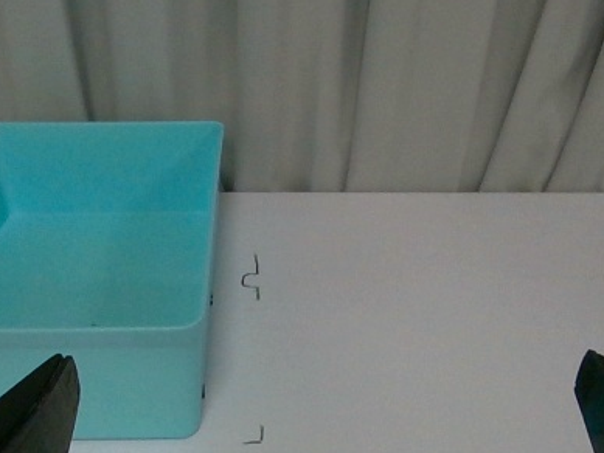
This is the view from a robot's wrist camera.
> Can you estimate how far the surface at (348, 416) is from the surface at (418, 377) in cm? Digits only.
6.7
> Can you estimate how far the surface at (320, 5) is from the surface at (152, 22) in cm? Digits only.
15.2
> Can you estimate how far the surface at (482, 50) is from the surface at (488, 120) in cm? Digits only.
8.3
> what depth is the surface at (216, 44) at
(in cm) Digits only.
57.9
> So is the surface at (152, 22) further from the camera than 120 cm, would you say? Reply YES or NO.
NO
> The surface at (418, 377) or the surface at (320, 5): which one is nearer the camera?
surface at (418, 377)
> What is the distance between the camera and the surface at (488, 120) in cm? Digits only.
64.7
